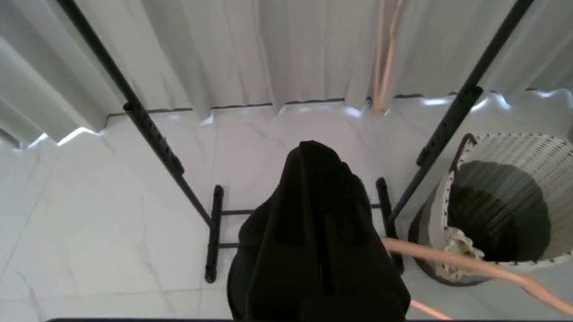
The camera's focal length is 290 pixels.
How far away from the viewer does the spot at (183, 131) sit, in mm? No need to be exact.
1506 mm.
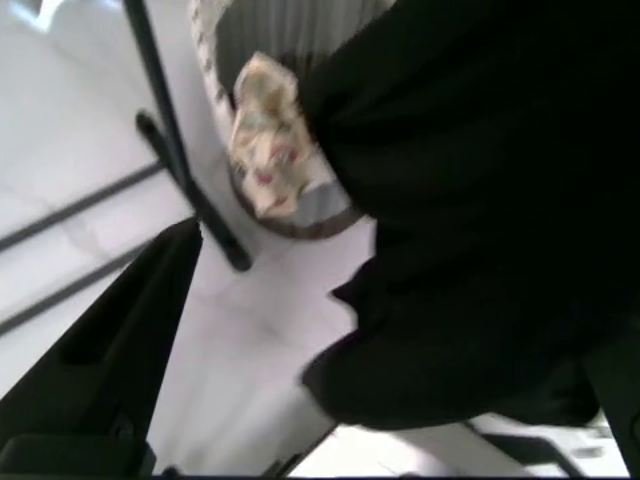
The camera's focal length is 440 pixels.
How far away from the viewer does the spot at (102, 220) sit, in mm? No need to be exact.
837 mm.
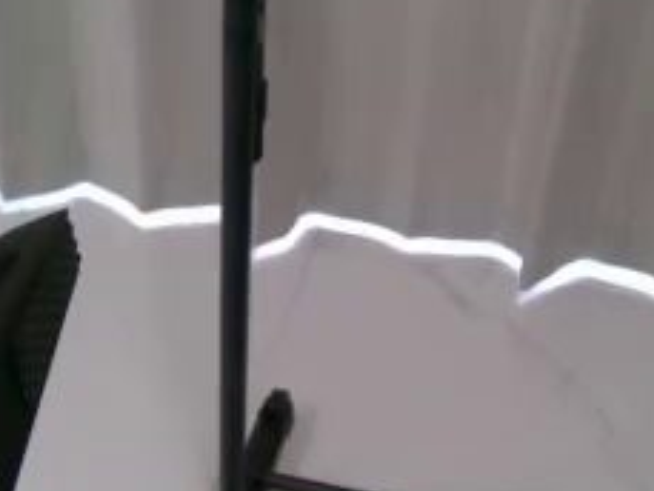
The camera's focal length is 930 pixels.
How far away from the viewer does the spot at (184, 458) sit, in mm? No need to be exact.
1055 mm.
